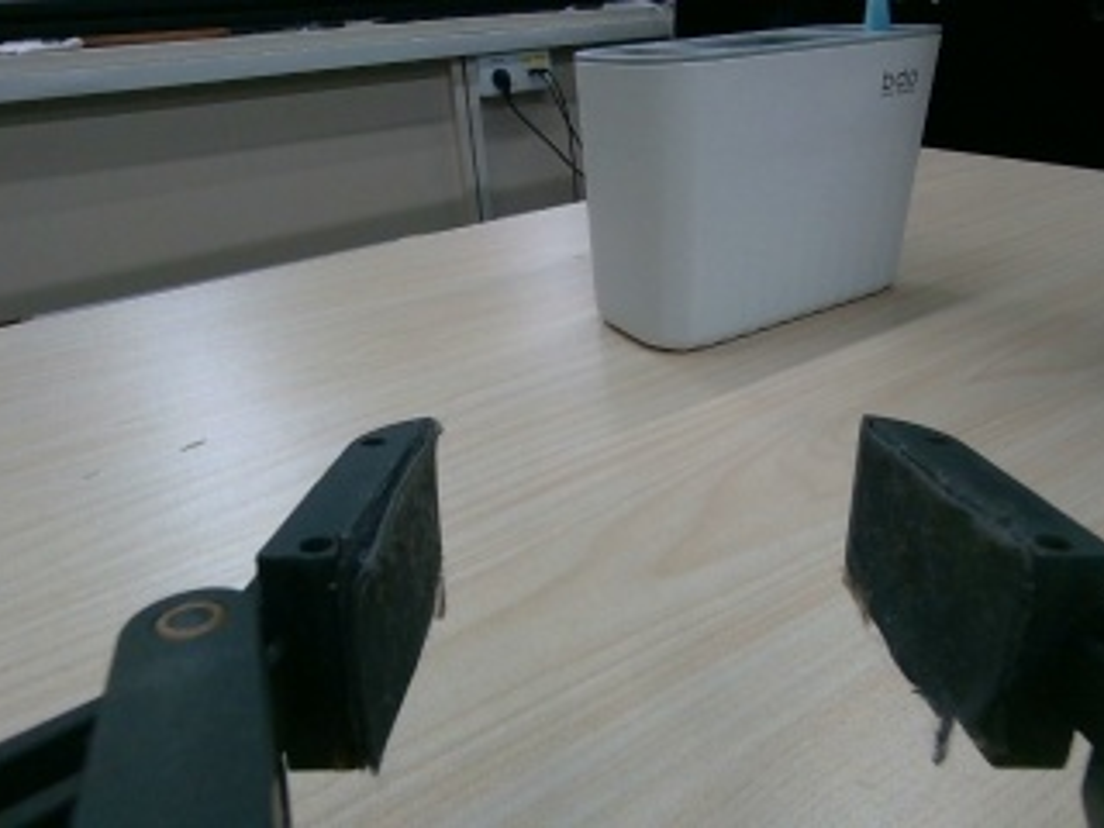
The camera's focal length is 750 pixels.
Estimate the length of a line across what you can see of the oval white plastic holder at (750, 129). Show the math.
True size ≈ 14.2 cm
Edge pixels: (587, 201), (914, 173)
Size in the image = √((914 - 587)² + (201 - 173)²) = 328 px
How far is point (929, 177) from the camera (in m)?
0.545
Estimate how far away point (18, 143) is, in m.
1.162
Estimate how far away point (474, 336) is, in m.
0.336
